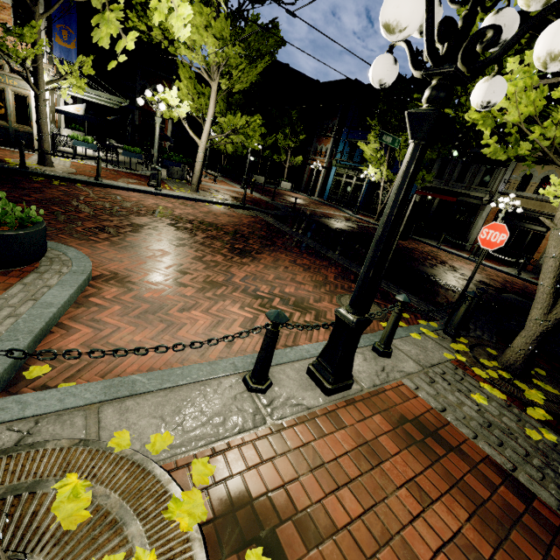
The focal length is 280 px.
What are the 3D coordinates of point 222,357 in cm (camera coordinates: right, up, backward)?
(-66, -89, -321)

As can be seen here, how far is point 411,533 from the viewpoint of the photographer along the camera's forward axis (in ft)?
6.16

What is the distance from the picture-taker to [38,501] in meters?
1.53

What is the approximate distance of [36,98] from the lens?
934 centimetres

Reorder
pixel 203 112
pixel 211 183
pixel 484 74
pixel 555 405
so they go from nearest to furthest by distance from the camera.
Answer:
1. pixel 555 405
2. pixel 484 74
3. pixel 203 112
4. pixel 211 183

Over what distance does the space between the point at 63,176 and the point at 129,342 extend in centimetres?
930

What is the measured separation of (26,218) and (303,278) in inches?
185

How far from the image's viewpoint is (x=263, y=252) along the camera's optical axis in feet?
24.4

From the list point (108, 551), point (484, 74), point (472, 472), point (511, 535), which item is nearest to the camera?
point (108, 551)

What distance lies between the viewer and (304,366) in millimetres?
3195

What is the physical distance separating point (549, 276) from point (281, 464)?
4.40 metres

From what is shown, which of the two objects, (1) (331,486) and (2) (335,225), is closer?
(1) (331,486)

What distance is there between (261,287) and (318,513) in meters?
3.76

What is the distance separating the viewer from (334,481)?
6.82ft

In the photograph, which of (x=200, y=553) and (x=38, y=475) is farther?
(x=38, y=475)

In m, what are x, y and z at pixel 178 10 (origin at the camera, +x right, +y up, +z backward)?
(-0.75, 1.99, -2.07)

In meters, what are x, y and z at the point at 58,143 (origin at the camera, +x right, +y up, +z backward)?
(-9.99, 6.17, -12.61)

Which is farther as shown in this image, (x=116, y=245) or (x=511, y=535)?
(x=116, y=245)

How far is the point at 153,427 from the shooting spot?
6.86 feet

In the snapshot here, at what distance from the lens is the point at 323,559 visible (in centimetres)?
164

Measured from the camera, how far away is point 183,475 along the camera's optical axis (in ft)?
6.11

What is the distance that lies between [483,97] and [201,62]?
37.1 ft

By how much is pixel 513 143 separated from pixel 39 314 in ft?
21.9
